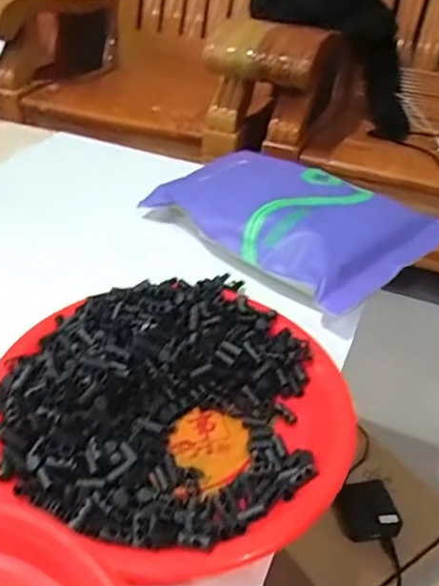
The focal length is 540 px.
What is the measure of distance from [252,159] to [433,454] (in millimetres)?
687

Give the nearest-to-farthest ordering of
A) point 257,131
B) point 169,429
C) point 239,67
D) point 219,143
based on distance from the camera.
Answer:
point 169,429 → point 239,67 → point 219,143 → point 257,131

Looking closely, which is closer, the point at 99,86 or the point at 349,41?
the point at 349,41

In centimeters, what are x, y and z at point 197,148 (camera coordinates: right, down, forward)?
(-5.4, -34.9, 132.9)

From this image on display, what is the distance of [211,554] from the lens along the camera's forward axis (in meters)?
0.300

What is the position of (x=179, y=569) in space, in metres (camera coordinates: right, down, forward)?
(-0.022, 0.153, 0.296)

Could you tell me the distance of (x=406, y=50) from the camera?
1.616 m

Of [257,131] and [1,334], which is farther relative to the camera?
[257,131]

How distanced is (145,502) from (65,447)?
63mm

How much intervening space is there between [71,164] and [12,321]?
212 mm

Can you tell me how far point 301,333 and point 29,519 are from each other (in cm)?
24.9

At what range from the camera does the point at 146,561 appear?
0.296 m

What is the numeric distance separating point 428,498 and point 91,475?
679mm

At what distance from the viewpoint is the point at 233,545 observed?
0.304 metres

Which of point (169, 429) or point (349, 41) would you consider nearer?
point (169, 429)

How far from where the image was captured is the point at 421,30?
1.549 metres

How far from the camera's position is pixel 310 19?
4.612 feet

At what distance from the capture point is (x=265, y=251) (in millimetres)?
535

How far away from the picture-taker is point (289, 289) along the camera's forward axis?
531 mm

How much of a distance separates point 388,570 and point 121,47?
1.599 m

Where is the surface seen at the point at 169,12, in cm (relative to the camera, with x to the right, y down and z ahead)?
(-16.2, -90.3, 178.5)

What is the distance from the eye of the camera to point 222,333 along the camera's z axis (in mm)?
423

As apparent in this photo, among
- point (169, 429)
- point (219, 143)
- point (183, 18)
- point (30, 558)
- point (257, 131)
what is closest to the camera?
point (30, 558)
